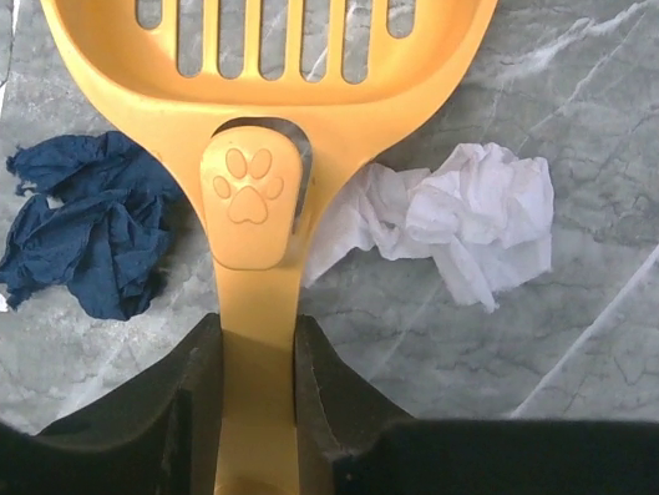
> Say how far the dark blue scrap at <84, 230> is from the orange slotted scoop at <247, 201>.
approx. 4.7 centimeters
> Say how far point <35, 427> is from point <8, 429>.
approx. 13.8 centimeters
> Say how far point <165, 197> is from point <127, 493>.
approx. 9.4 centimeters
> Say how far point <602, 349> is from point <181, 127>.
approx. 13.0 centimeters
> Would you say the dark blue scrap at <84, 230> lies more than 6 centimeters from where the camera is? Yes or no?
yes
